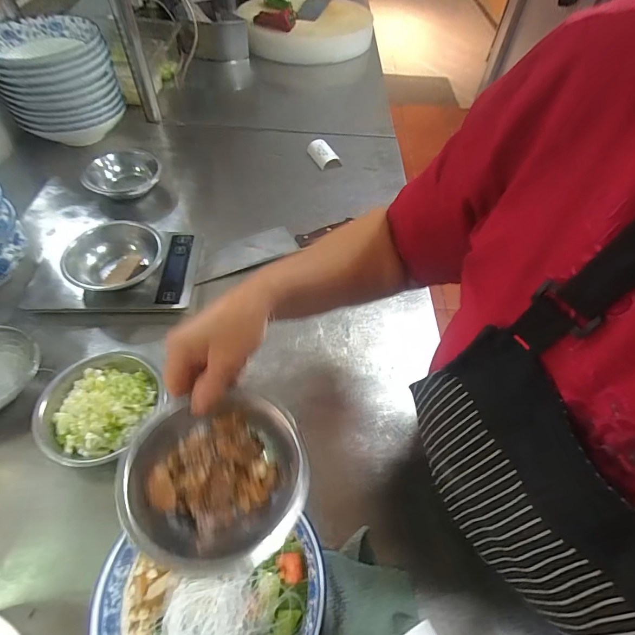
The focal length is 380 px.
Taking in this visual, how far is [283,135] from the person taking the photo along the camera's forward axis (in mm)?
848

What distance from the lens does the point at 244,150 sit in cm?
81.3

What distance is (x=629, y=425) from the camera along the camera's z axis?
0.18 metres

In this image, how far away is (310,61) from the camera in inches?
45.93

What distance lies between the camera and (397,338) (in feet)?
1.77

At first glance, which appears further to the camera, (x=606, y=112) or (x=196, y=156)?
(x=196, y=156)

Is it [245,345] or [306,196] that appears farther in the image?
[306,196]

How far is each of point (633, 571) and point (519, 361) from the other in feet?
0.34

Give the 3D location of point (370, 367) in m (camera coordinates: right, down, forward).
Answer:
(0.071, 0.067, 0.516)

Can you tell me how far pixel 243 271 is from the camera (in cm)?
59.5

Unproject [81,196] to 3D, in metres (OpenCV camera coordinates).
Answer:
(-0.435, -0.222, 0.705)

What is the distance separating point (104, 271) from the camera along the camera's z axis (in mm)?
551

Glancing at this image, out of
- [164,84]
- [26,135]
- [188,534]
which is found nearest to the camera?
[188,534]

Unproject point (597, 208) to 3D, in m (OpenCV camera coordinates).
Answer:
(0.133, -0.052, 0.182)

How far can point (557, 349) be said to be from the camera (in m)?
0.20

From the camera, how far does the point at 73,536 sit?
1.272ft

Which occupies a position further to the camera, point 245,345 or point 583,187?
point 245,345

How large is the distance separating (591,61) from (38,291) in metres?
0.69

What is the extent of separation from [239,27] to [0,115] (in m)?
0.69

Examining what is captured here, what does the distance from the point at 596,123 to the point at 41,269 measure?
2.286ft

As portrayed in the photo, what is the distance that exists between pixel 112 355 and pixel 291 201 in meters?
0.43

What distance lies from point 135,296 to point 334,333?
300 millimetres

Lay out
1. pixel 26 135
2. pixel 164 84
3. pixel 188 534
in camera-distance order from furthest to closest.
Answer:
pixel 164 84 > pixel 26 135 > pixel 188 534
